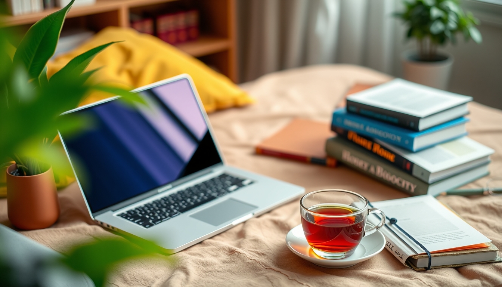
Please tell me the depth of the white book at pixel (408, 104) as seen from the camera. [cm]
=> 117.4 cm
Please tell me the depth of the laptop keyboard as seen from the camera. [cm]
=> 107.7 cm
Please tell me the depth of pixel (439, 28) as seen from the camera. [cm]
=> 185.1 cm
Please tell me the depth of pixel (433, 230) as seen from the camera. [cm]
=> 97.5 cm
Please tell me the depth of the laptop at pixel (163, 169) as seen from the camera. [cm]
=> 112.0 cm
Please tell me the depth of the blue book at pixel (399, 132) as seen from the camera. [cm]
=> 113.0 cm
